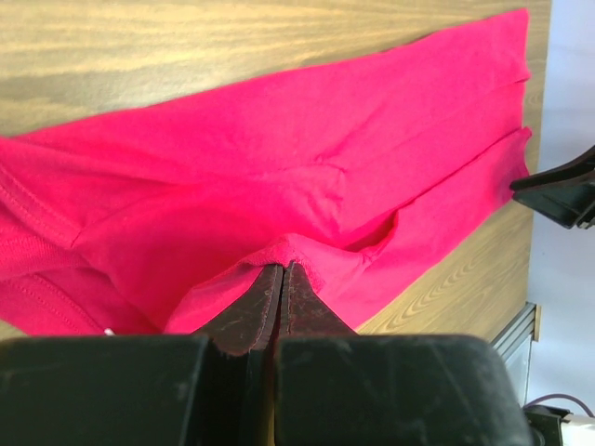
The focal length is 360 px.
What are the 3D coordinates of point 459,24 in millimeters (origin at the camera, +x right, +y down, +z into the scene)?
(182, -233, 411)

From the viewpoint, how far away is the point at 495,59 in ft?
1.51

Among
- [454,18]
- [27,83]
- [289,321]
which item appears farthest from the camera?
[454,18]

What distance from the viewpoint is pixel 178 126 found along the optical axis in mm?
218

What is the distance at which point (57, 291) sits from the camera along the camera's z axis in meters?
0.20

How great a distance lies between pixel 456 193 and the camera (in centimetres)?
46.2

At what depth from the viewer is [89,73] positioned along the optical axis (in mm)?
193

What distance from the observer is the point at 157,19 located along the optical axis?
0.21 meters

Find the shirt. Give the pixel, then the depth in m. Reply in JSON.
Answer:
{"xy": [307, 158], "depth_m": 0.294}

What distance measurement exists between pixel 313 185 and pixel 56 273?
0.19m

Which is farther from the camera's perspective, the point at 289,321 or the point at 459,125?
the point at 459,125

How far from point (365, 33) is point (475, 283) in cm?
41.5

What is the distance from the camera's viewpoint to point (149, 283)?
0.739ft

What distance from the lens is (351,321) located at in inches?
14.20

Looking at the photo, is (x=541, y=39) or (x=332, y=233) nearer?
(x=332, y=233)

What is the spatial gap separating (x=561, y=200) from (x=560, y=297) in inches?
14.40

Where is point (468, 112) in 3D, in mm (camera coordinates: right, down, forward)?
(210, -144, 452)

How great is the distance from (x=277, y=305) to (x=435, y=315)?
453mm
